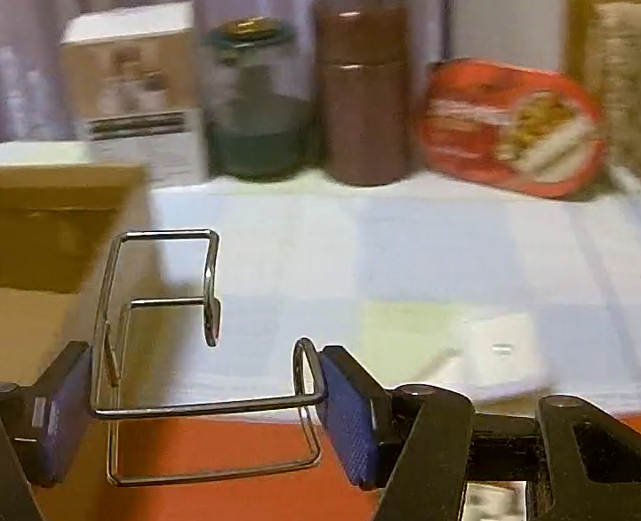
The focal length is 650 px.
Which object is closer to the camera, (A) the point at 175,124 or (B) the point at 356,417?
(B) the point at 356,417

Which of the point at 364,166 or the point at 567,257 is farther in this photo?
the point at 364,166

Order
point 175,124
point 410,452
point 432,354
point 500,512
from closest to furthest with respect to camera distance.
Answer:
point 410,452 < point 500,512 < point 432,354 < point 175,124

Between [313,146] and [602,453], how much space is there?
69.1cm

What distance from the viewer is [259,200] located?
27.66 inches

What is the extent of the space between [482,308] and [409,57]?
0.279 m

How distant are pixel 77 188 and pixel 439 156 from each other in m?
0.396

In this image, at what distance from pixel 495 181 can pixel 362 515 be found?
422 mm

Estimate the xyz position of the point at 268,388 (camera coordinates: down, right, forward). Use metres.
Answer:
(0.094, -0.036, 0.479)

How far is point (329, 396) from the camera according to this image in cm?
12.6

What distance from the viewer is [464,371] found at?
0.445 metres

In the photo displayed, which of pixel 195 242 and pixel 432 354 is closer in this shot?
pixel 432 354

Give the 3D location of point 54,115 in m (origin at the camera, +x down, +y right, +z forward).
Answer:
(-0.395, -0.721, 1.690)

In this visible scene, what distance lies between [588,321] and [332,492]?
0.861 ft

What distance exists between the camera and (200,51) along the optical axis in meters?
0.671

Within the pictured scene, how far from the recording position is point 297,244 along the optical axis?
2.076 feet

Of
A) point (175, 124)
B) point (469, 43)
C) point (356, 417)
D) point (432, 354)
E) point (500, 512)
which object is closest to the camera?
point (356, 417)

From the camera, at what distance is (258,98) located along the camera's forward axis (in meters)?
0.686

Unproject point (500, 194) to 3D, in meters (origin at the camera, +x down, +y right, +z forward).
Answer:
(-0.067, 0.194, 0.695)

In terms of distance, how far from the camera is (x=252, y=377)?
0.491 metres

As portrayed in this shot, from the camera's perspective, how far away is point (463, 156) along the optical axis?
70.9cm

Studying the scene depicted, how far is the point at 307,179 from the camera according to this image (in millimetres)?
734

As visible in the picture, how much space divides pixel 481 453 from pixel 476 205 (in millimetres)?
608
